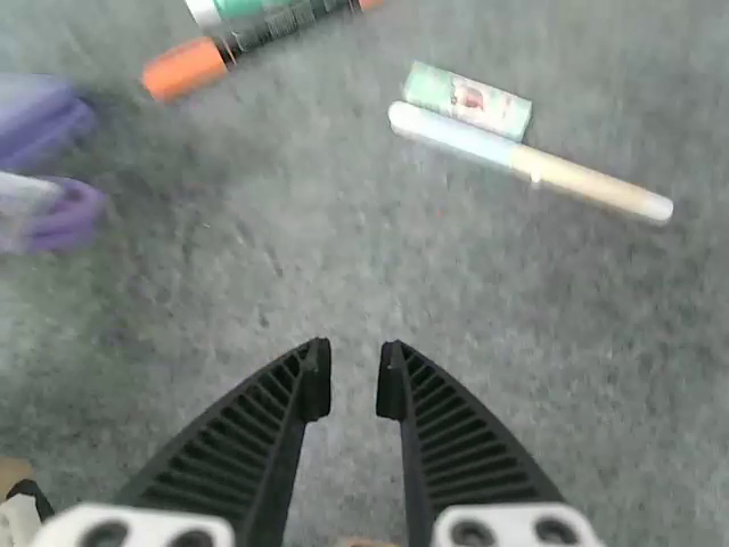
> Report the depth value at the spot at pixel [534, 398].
9.8 inches.
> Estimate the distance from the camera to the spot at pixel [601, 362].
9.8 inches.
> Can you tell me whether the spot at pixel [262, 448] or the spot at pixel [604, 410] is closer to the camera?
The spot at pixel [262, 448].
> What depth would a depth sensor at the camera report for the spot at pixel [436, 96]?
10.6 inches.
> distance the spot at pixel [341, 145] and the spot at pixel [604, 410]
7.3 inches.
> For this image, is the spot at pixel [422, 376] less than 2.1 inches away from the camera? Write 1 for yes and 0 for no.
0
